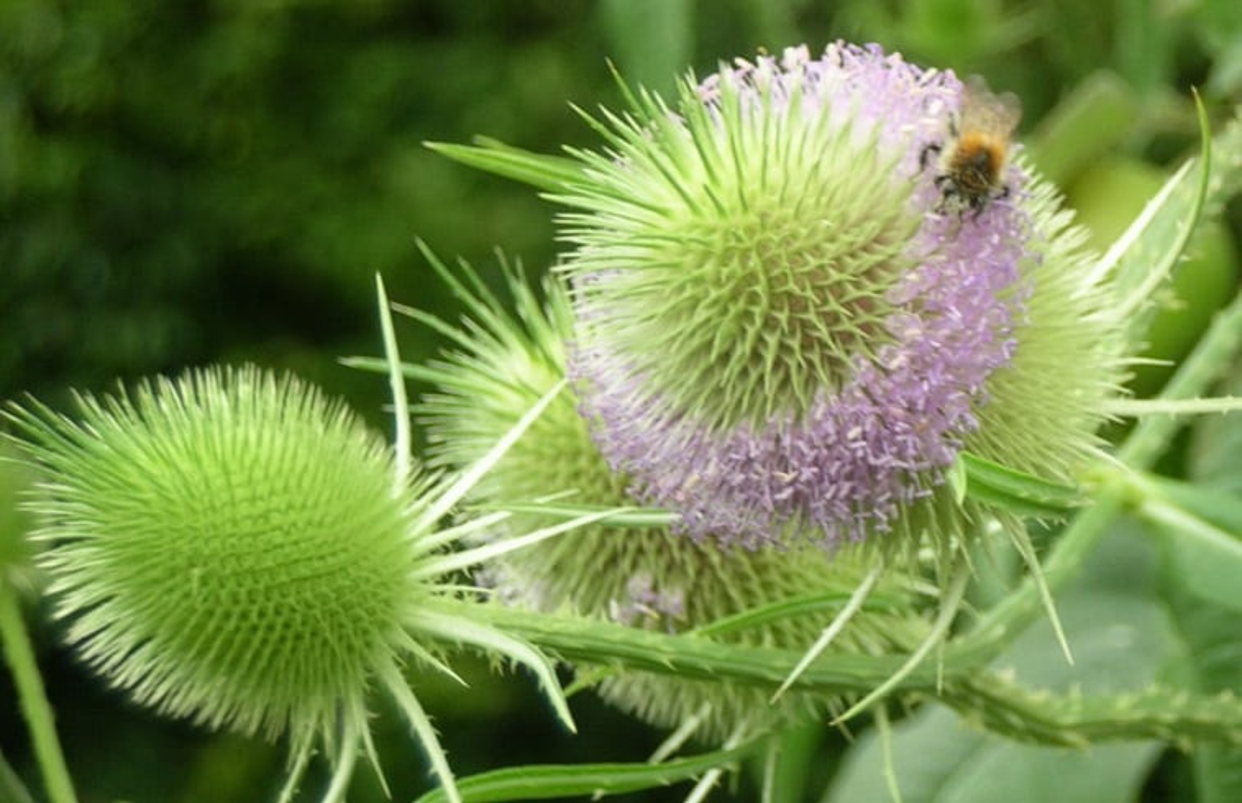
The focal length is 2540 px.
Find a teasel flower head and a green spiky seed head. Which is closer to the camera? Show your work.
Teasel flower head: pixel (824, 304), depth ~ 23.8 cm
Green spiky seed head: pixel (637, 554), depth ~ 27.5 cm
Depths: 23.8 < 27.5
Closer: teasel flower head
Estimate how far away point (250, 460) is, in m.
0.25
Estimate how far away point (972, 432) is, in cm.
23.8
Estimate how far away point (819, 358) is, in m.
0.24
